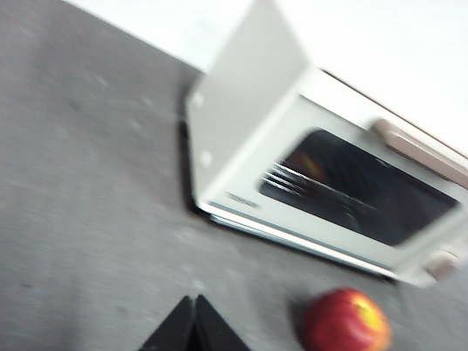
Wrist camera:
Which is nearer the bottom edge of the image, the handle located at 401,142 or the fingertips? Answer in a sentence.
The fingertips are closer to the bottom edge than the handle located at 401,142.
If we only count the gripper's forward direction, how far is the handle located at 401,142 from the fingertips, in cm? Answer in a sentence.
Depth-wise, along the approach, the handle located at 401,142 lies in front of the fingers by 22.1 centimeters.
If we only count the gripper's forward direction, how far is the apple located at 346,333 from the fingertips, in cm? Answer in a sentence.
Depth-wise, along the approach, the apple located at 346,333 lies in front of the fingers by 19.5 centimeters.
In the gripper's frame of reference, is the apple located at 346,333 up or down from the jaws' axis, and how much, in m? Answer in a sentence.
In the gripper's own frame, the vertical correction needed to align with the apple located at 346,333 is 0.160 meters down.
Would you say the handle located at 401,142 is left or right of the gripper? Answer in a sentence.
From the hand's current position, the handle located at 401,142 is to the right.
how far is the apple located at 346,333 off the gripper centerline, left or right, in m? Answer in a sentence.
The off-center distance of the apple located at 346,333 from the gripper centerline is 0.137 meters right.
